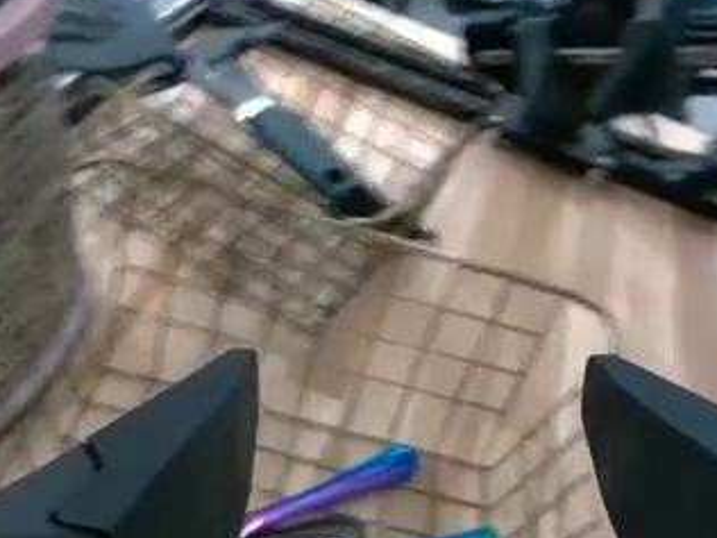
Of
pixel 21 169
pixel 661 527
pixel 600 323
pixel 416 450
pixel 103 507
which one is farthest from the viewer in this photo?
pixel 600 323

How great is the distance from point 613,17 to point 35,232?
15.61 inches

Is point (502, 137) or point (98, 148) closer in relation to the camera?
point (98, 148)

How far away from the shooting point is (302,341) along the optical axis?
0.481 meters

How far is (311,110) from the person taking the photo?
0.691 meters

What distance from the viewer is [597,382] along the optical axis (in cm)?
10.3

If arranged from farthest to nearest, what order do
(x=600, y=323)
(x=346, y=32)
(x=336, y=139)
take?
(x=346, y=32), (x=336, y=139), (x=600, y=323)

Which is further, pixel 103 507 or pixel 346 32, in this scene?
pixel 346 32

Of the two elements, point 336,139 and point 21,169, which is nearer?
point 21,169

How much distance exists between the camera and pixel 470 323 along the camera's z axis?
53.3 cm

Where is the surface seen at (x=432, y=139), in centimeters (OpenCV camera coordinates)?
(7.1, -12.4, 70.5)

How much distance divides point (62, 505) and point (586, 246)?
621 mm

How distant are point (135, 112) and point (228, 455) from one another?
1.883 ft

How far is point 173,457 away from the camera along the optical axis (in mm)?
73

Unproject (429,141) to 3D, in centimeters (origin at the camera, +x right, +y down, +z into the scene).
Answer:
(6.8, -12.1, 70.0)

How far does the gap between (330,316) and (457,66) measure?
0.406 meters

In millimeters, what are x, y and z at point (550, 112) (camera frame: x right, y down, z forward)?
(183, -150, 700)

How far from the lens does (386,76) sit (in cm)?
74.7

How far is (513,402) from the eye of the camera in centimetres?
48.5

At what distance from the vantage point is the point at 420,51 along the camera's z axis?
31.56 inches

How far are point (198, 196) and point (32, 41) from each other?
26.4 cm

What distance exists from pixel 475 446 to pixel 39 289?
26.6 cm

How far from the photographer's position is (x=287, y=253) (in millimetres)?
540
